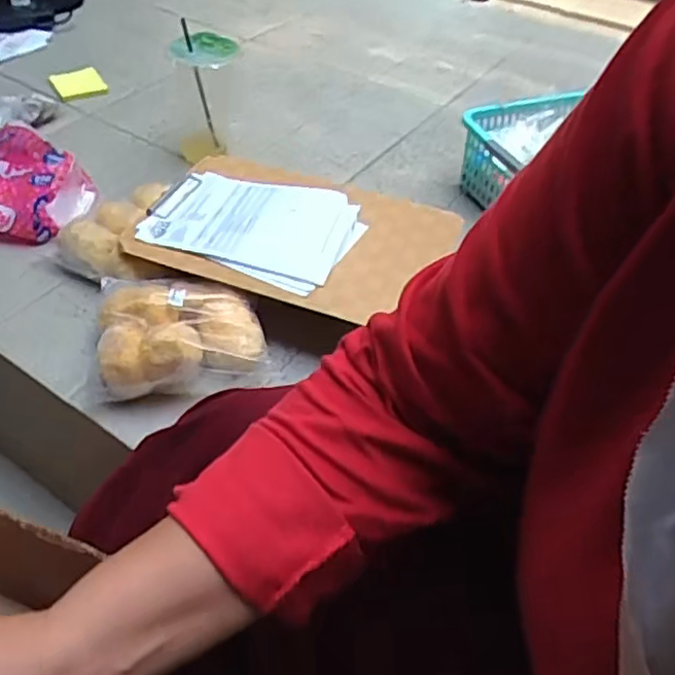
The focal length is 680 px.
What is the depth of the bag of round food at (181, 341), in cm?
66.5
